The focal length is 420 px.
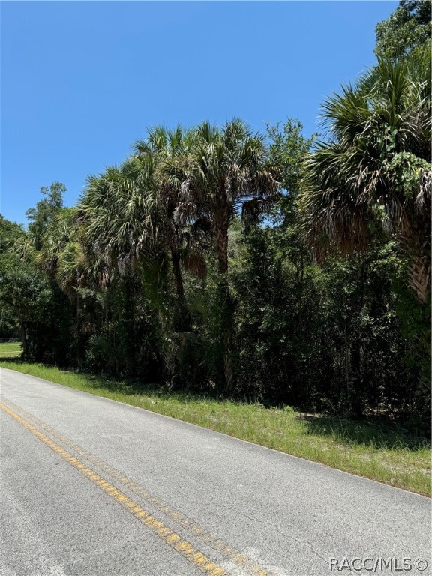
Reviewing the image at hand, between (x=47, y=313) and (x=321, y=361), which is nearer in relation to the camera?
(x=321, y=361)

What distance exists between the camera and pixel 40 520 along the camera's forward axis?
418 cm

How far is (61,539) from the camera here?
3771mm

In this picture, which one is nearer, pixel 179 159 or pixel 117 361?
pixel 179 159

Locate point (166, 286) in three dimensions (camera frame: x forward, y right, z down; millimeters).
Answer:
(15898, -1891, -43)

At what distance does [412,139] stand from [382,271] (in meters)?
4.04

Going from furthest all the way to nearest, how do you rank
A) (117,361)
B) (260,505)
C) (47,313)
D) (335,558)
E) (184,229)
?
(47,313), (117,361), (184,229), (260,505), (335,558)

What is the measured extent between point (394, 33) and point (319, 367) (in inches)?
493

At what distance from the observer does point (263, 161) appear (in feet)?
44.3

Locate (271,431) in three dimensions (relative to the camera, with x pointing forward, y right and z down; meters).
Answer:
(8.61, 1.13, 2.95)

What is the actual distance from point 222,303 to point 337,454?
7.65m

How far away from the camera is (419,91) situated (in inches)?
310

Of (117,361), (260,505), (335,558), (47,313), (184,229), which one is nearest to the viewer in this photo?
(335,558)

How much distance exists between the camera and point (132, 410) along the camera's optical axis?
10969mm

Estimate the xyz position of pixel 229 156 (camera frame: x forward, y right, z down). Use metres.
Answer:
(13.45, 0.44, -4.22)

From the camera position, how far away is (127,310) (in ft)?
61.6

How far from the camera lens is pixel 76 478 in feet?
17.7

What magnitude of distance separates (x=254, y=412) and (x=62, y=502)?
7.17 m

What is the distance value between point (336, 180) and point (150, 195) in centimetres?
789

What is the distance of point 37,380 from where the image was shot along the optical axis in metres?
18.9

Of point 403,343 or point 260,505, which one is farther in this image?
point 403,343

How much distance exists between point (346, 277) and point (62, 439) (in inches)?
321

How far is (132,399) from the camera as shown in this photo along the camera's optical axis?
13.0 m
